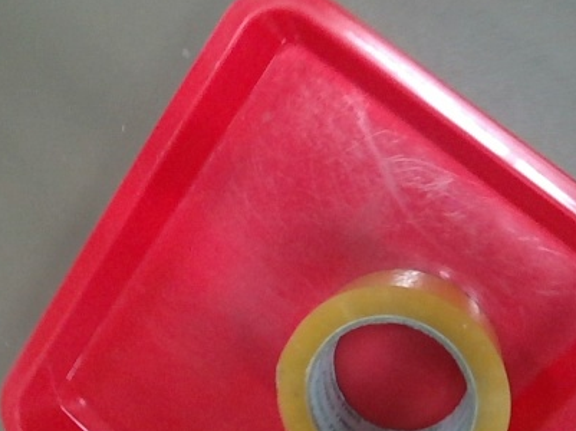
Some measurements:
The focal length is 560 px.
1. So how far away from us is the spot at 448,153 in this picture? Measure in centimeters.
28.7
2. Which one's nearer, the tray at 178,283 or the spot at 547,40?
spot at 547,40
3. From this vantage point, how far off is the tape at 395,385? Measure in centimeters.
30.5
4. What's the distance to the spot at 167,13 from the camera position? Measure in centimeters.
33.5
